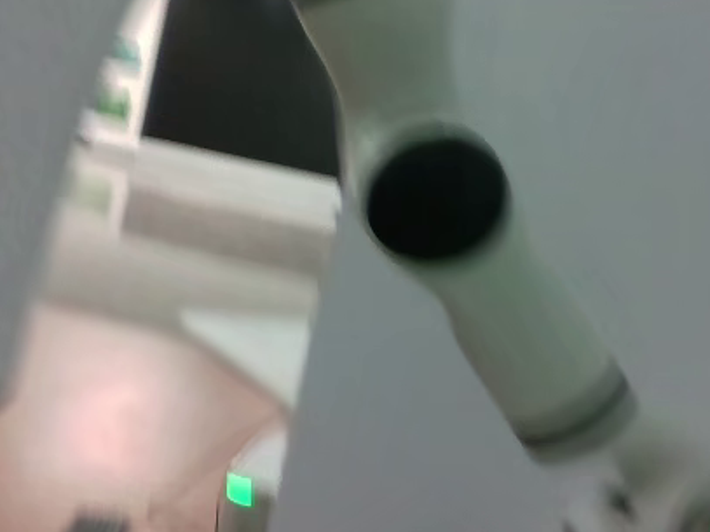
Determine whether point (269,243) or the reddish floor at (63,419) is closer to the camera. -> The reddish floor at (63,419) is nearer.
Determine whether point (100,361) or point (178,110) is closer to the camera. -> Point (100,361) is nearer.
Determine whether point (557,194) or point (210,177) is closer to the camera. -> Point (557,194) is nearer.
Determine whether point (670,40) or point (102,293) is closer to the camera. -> Point (670,40) is nearer.
